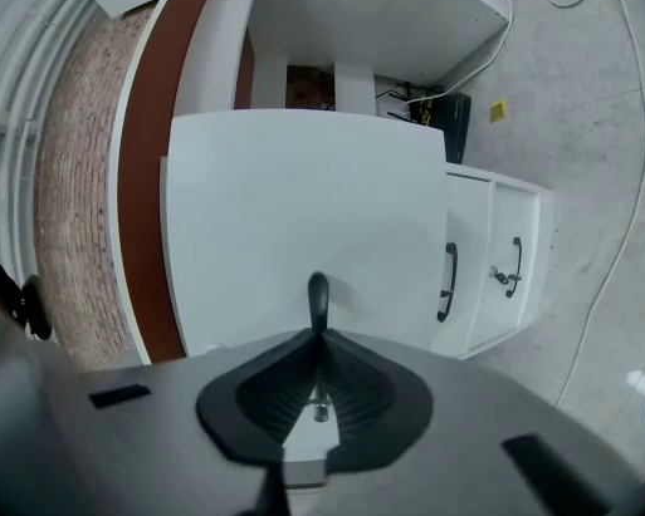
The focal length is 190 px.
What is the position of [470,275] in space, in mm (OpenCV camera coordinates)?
(229, 31, 255)

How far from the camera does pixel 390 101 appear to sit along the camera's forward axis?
548 millimetres

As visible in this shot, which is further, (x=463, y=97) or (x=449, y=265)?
(x=463, y=97)

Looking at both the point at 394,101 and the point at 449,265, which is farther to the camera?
the point at 394,101

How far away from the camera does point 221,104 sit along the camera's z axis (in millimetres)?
157

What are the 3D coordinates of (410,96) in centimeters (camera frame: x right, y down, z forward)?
(34.2, -60.9, 54.2)

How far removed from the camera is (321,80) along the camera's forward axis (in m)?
0.555

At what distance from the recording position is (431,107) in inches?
20.03

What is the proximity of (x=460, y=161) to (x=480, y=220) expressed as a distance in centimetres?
42.0

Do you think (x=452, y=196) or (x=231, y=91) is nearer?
(x=231, y=91)

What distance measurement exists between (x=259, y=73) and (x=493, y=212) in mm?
719

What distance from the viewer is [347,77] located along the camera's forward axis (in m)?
0.468

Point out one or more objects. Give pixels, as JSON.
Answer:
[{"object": "slim black handle", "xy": [317, 295]}, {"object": "white drawer", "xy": [304, 197]}]

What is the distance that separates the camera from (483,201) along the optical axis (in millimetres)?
233

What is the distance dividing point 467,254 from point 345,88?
0.610 metres

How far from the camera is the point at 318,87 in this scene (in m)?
0.564

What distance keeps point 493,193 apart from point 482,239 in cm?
7.5

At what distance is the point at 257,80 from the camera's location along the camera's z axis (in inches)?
17.13
